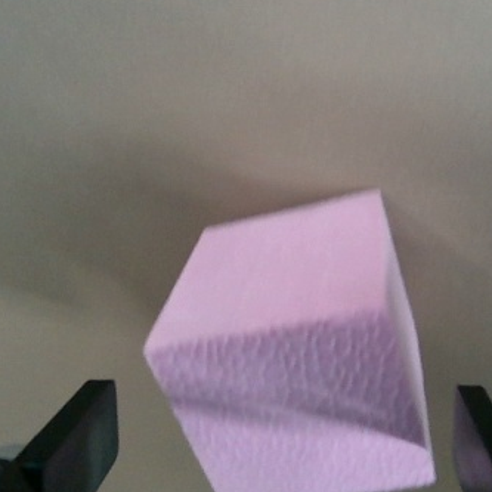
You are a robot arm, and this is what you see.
In the tool frame, the up-or-down offset from the tool line to the purple block is 30 millimetres up.
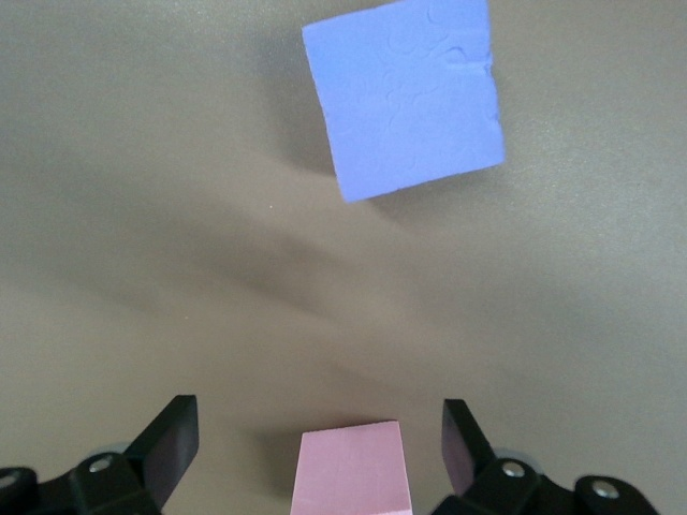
In the tool frame, the up-or-down offset from the tool line to the purple block near [402, 69] is 127 millimetres up.
